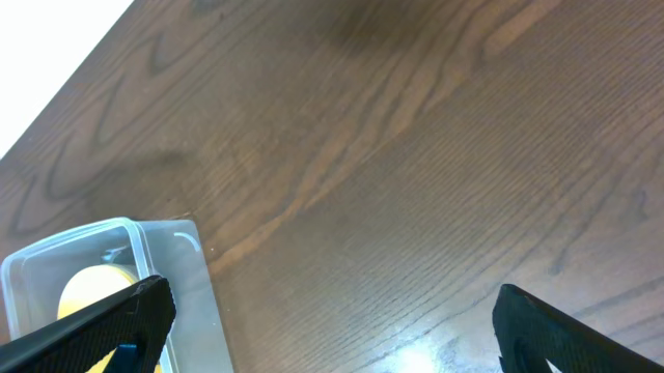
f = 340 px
Based on this photo, what's the distance between the spot at (28, 275) and the spot at (49, 195), in mm? A rough figure will do. Don't use digits. -> One hundred fifty-five millimetres
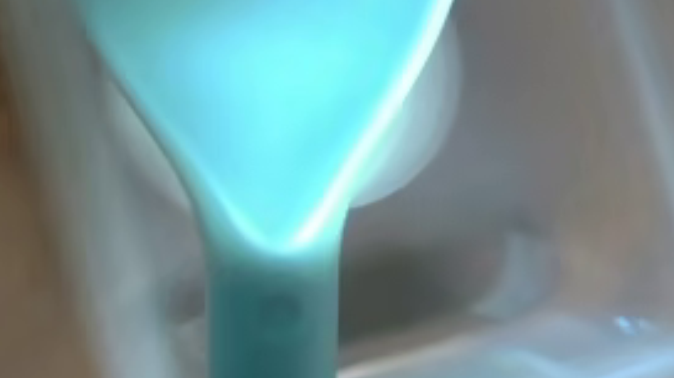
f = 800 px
Based on this photo, what's the distance between the spot at (420, 364) and the spot at (80, 201), in mm? A rough figure will do. Don't use digits. -> One hundred fifty-eight millimetres
